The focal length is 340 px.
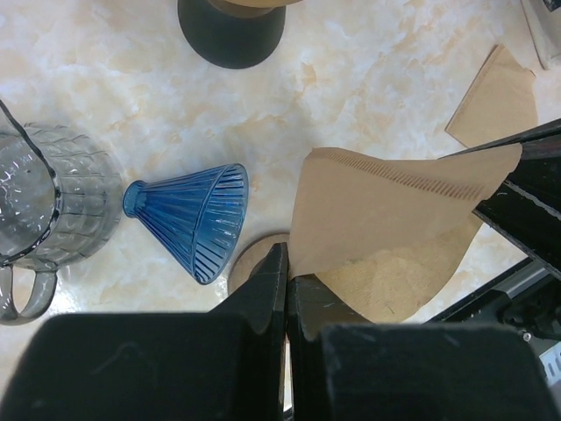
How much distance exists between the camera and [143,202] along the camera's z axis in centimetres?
25.9

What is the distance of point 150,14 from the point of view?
285mm

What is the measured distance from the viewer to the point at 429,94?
348 mm

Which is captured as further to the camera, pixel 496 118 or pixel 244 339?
pixel 496 118

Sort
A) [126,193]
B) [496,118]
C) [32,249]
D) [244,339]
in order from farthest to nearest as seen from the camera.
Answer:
[496,118] → [126,193] → [32,249] → [244,339]

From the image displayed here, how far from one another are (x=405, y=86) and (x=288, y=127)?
12.9 centimetres

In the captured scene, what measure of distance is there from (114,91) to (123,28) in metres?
0.053

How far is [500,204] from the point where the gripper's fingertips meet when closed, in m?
0.101

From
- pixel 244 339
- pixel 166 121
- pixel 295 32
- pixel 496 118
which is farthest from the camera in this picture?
pixel 496 118

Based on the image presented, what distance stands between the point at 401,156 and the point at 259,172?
14.5cm

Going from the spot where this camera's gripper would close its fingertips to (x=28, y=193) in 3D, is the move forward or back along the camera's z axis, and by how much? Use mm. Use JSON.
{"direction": "forward", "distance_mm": 44}

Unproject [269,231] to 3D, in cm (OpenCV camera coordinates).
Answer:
(-1.4, 1.8, 31.6)

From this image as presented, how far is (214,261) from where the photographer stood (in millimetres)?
283

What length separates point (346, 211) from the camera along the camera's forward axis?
137 mm

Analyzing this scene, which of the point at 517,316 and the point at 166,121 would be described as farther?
the point at 517,316

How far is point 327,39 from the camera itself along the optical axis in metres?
0.321

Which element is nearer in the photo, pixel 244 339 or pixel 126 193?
pixel 244 339

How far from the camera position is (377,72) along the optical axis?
334 millimetres

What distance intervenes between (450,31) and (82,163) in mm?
366

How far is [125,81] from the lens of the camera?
283 mm

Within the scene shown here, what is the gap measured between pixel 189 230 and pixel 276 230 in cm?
10.2

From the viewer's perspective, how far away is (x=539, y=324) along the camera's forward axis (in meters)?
0.378

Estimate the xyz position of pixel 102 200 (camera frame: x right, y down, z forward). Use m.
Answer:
(-0.133, -0.008, 0.247)

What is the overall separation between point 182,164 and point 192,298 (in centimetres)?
11.8

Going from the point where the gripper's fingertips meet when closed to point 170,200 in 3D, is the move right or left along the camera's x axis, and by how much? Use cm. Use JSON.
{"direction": "left", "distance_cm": 8.3}

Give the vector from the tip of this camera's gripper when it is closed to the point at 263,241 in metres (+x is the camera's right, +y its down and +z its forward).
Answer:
(-0.020, 0.008, 0.154)

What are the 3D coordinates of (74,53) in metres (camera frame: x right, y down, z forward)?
(-0.170, -0.128, 0.274)
